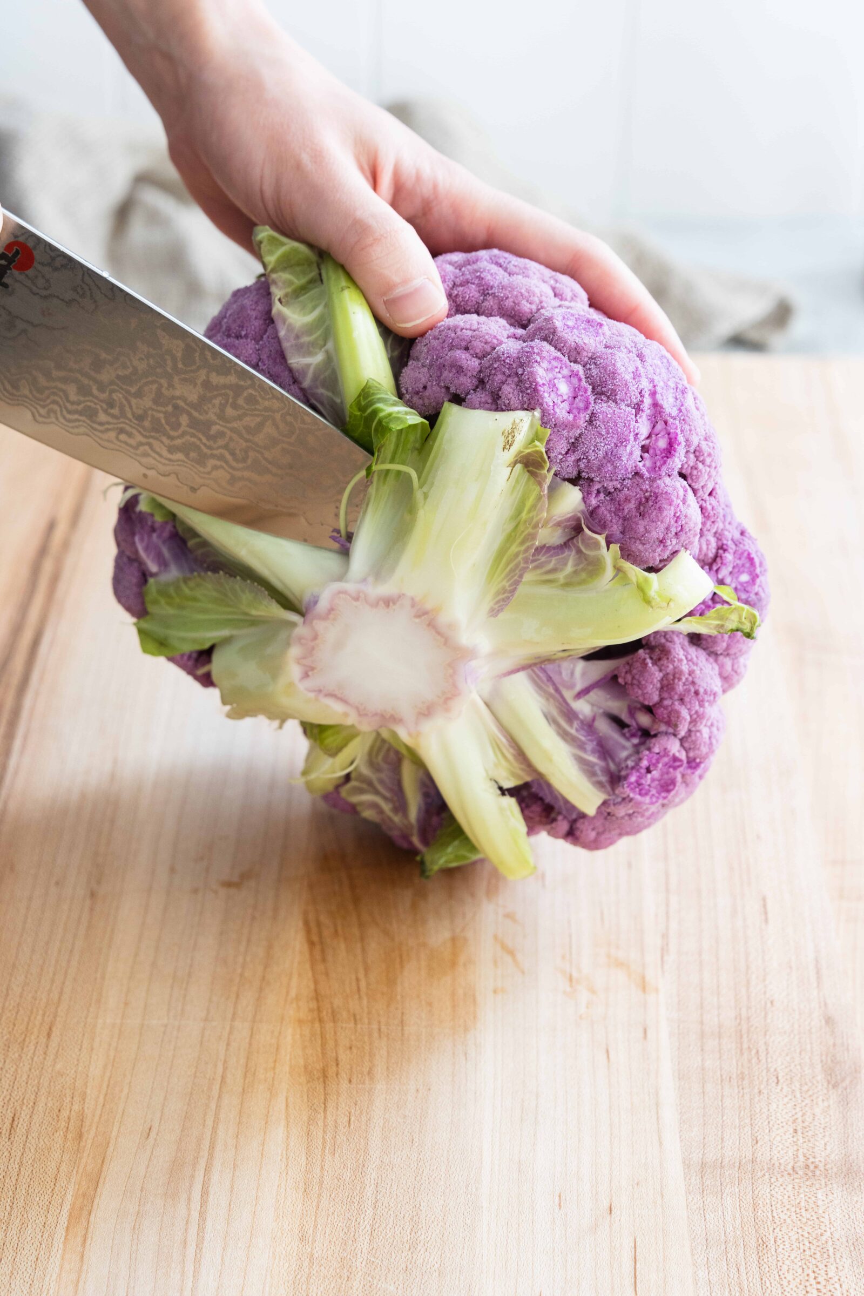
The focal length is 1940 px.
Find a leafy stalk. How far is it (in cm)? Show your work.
Pixel: (270, 555)
Endpoints: (171, 507), (341, 580)
Size in the image = √((341 − 171)² + (580 − 507)²) = 185 px
Physical size ≈ 4.3 cm
Distance from the camera = focal length × physical size / size in the image = 1940 × 4.3 / 185 = 45.1 cm
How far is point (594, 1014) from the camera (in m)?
0.474
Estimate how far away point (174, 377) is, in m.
0.430
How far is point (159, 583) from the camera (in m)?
0.474
